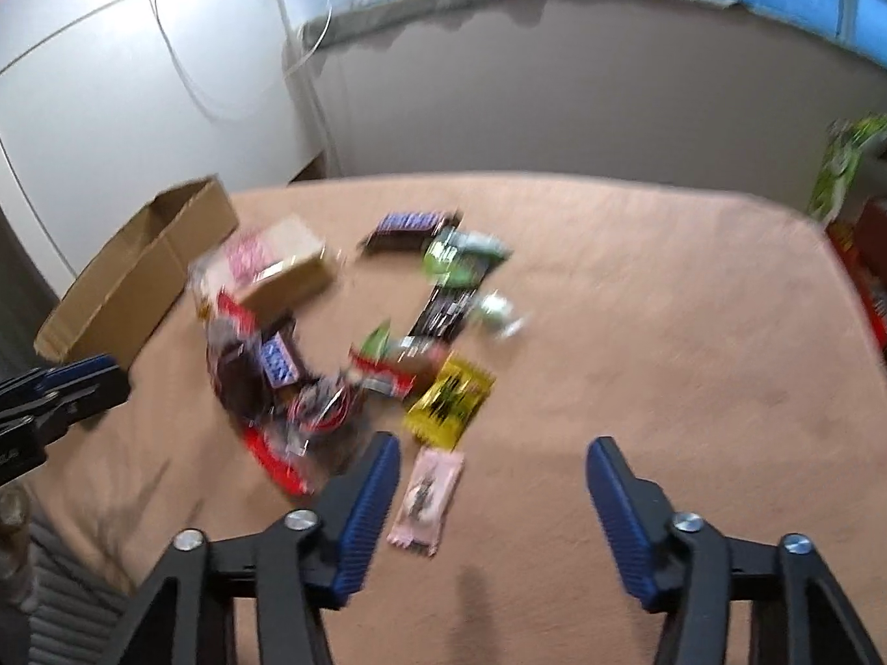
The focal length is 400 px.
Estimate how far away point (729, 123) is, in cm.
56.1
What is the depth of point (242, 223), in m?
0.37
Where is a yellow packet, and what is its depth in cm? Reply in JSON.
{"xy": [447, 407], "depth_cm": 19.5}
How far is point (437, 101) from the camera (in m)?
0.68
